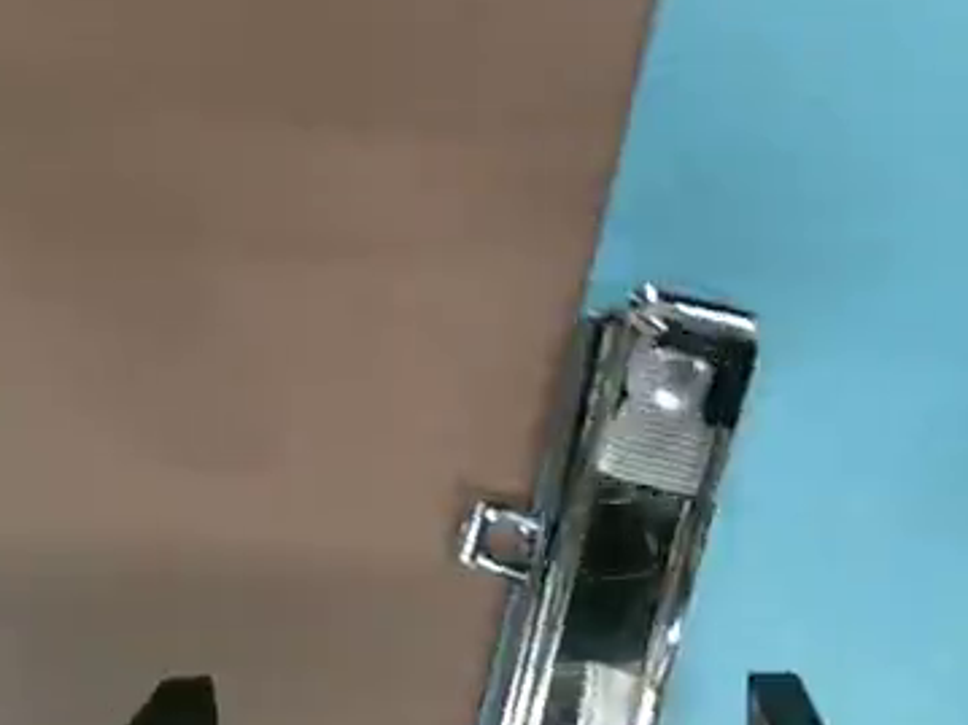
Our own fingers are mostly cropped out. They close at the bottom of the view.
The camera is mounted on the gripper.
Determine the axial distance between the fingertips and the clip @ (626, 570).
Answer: Ignoring sideways offset, the clip @ (626, 570) is ahead of the fingertips along the tool axis by 2.0 centimeters.
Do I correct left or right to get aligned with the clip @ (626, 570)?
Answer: To bring the tool in line with the clip @ (626, 570), nudge it right.
